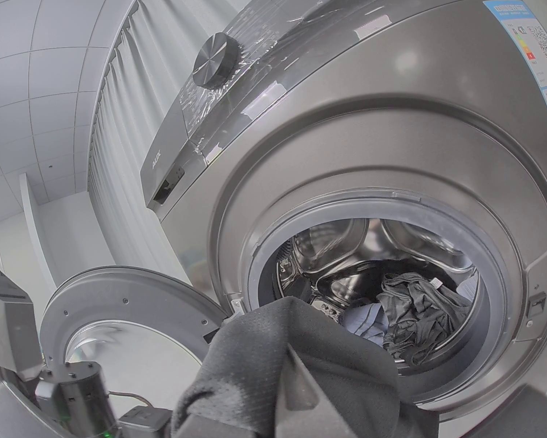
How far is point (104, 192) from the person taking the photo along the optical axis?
7.024ft

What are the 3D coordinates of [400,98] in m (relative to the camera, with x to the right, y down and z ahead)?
(0.091, -0.087, 0.109)

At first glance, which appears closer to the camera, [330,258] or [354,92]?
[354,92]

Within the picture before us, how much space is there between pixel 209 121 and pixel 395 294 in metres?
0.441

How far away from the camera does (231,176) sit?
212 mm

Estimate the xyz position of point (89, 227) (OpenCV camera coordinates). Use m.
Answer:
(-3.575, 0.083, 2.712)

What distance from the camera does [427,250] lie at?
351 mm

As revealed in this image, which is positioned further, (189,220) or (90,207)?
(90,207)

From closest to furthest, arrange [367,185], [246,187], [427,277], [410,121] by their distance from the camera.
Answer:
1. [410,121]
2. [367,185]
3. [246,187]
4. [427,277]

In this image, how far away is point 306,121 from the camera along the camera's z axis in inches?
5.98

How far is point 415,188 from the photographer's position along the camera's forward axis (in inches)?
5.04

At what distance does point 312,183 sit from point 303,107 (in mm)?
67

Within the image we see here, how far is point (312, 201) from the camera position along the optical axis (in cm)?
17.7

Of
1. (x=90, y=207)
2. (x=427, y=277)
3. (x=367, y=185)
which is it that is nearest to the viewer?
(x=367, y=185)

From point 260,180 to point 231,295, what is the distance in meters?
0.212

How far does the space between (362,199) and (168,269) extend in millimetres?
1789

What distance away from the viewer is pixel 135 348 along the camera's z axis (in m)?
0.218

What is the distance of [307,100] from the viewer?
142mm

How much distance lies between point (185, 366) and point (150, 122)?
147.7 centimetres

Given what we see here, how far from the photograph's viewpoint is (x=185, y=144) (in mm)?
228

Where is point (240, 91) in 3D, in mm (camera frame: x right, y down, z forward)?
(-29, -124, 163)

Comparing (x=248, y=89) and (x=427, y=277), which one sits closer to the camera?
(x=248, y=89)

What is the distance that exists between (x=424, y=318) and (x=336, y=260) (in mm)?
259
